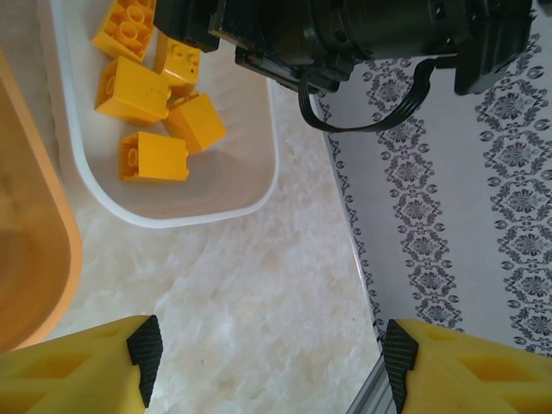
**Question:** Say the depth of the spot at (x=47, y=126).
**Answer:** 22.0 centimeters

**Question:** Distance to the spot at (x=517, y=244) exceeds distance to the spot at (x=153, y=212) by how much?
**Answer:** 17.0 centimeters

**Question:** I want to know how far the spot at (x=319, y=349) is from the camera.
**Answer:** 42.2 centimeters

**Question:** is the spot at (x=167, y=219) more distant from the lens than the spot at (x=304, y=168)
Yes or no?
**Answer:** no

